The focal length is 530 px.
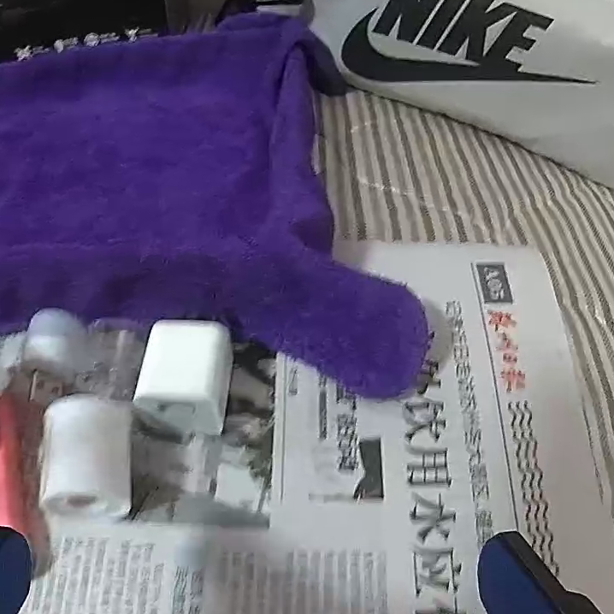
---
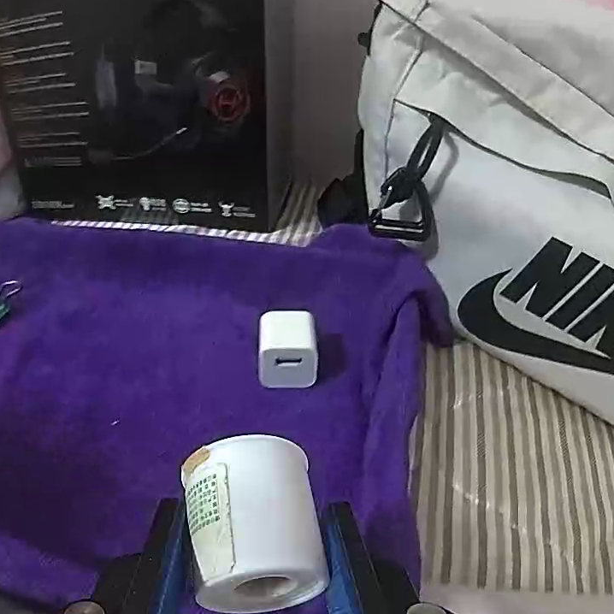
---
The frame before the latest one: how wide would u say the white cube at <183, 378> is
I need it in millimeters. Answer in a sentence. Edge to edge, the white cube at <183, 378> spans 30 millimeters.
